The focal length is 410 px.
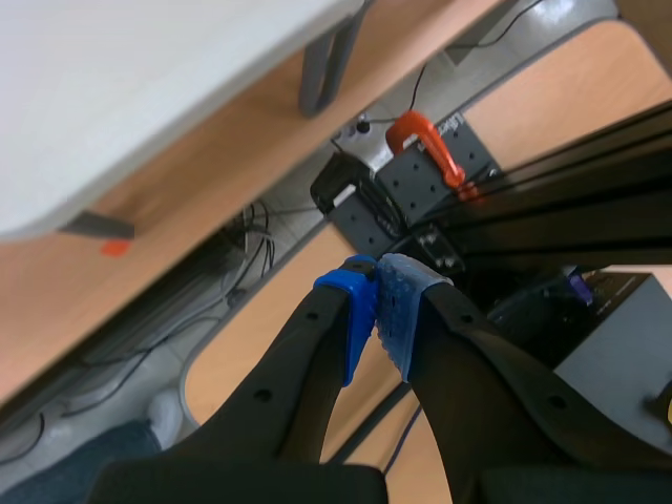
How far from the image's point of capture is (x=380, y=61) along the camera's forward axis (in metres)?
0.467

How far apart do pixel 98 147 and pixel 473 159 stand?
1.225 feet

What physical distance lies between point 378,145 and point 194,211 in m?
0.806

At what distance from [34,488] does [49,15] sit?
89.8cm

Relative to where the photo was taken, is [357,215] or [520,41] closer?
[357,215]

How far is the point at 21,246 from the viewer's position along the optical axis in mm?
404

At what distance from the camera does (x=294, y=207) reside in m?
1.067

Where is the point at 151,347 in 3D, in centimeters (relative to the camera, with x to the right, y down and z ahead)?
(-49.4, 22.7, 107.9)

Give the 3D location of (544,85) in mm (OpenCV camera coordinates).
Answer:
(241, -207, 482)

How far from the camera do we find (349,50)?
0.349 m

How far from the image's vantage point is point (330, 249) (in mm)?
443

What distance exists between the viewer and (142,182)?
1.385 feet

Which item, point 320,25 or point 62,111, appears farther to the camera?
point 320,25

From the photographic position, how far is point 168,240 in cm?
42.6

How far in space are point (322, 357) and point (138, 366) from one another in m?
1.151

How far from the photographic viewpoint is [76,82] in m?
0.208

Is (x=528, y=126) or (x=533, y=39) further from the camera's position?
(x=533, y=39)
